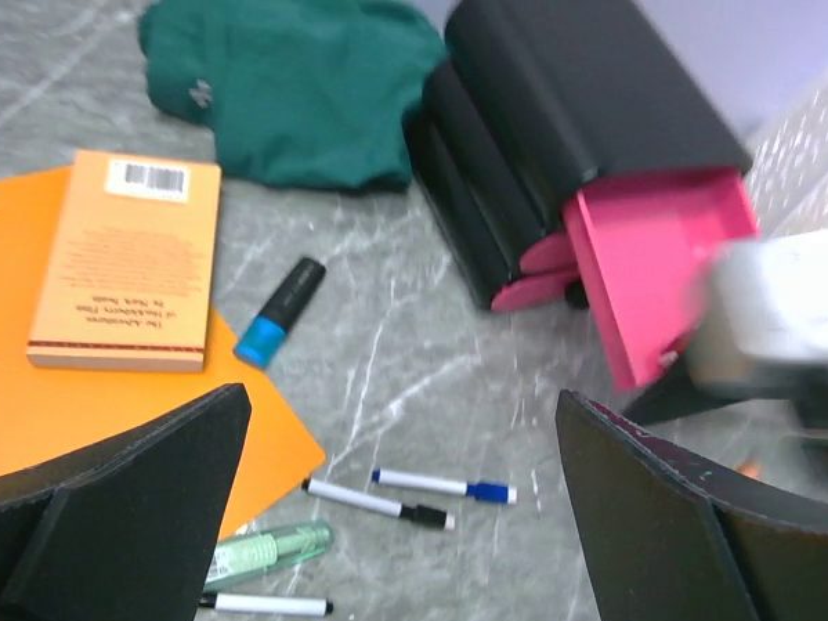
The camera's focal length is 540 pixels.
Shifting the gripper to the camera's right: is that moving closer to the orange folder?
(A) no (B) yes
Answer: A
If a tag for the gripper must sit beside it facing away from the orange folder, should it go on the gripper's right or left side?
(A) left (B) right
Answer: B
